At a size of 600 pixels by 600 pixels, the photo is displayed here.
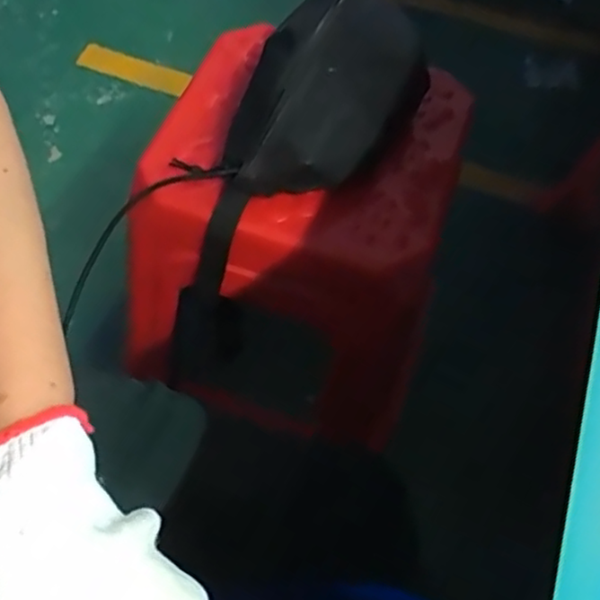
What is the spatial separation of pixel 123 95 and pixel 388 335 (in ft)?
3.432

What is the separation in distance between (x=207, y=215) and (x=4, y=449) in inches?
13.98

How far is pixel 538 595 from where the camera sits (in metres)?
0.663

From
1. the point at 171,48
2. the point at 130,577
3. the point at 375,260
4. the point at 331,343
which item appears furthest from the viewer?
the point at 171,48

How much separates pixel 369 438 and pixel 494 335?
0.179 m

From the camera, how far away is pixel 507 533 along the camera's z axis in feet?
2.164

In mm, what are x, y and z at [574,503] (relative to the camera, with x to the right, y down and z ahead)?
(242, 181, 618)

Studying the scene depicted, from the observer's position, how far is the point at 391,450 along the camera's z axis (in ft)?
2.214

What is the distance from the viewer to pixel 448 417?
24.90 inches

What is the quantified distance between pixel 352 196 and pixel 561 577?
406 mm

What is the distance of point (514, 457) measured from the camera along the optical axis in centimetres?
62.9

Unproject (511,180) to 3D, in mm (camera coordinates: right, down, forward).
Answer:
(427, -245, 1421)

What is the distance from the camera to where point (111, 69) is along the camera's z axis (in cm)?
138.2

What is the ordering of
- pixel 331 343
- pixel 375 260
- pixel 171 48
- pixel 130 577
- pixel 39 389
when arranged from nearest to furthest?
pixel 130 577 < pixel 39 389 < pixel 375 260 < pixel 331 343 < pixel 171 48

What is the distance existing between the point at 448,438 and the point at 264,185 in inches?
11.62

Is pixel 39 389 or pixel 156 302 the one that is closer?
pixel 39 389

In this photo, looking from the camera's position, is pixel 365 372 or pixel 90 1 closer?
pixel 365 372

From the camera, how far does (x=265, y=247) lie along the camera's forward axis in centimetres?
57.9

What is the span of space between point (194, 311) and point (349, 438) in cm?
20.4

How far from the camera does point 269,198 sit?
1.863 feet

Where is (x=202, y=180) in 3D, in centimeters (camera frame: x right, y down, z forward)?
(-8.5, -10.3, 57.3)

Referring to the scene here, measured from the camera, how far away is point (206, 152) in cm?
63.3

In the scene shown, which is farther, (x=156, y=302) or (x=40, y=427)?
(x=156, y=302)
